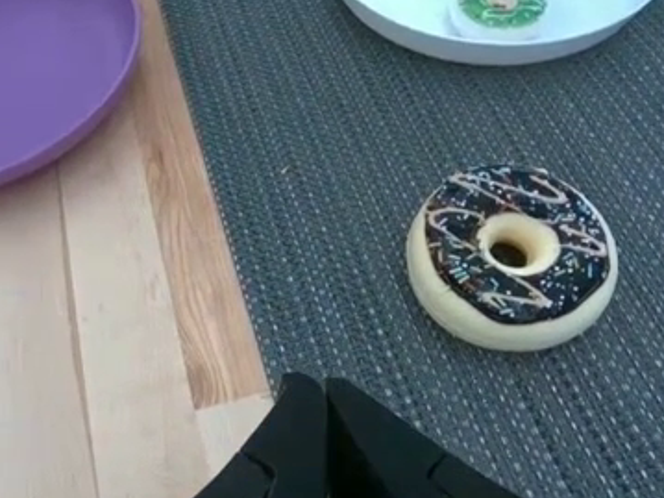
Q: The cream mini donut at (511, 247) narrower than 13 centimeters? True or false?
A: True.
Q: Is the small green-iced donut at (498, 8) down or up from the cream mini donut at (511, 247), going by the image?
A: up
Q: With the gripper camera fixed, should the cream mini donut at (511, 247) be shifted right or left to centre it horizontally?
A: left
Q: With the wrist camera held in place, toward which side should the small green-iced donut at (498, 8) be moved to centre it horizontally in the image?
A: left
